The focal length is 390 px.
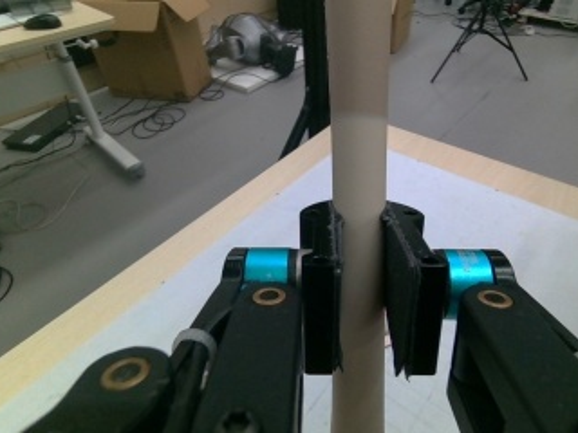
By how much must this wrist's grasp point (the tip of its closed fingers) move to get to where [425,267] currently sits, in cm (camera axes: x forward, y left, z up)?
(-3.9, -0.8, -0.2)

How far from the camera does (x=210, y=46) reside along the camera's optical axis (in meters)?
2.48

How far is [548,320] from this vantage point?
6.2 centimetres

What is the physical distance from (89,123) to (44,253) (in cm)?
68.5

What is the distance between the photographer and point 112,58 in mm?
2233

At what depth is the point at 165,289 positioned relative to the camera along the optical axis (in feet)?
1.54

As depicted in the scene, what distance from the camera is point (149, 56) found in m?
2.15

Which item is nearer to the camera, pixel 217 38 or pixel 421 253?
pixel 421 253

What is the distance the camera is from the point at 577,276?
428mm

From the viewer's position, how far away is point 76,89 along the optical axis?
174.7cm

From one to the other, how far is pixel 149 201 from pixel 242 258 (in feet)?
5.41

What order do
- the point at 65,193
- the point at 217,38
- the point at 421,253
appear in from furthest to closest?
the point at 217,38 → the point at 65,193 → the point at 421,253

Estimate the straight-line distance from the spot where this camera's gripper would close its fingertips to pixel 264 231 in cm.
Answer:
41.9

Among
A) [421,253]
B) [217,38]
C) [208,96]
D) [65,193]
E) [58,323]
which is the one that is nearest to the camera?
[421,253]

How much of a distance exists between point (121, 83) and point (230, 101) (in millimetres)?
653

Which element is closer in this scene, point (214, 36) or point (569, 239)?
point (569, 239)

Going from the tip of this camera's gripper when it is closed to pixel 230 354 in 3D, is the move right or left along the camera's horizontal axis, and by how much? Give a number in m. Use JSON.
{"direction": "left", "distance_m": 0.027}

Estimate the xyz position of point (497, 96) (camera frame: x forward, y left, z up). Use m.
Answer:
(2.095, -1.165, 0.672)

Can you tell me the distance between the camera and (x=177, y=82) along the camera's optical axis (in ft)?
7.27

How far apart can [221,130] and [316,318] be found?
201.2 cm

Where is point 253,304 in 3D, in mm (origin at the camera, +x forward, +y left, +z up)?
(69, 6, -15)

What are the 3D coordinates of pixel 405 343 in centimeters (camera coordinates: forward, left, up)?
(7.9, -2.4, -2.6)

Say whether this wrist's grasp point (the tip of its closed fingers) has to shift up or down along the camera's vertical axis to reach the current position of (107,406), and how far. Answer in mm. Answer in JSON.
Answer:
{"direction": "down", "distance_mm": 17}

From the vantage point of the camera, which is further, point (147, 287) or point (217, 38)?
point (217, 38)

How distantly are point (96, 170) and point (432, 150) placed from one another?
1.61m

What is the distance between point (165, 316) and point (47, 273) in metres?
1.18

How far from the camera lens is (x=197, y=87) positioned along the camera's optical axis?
232.7 centimetres
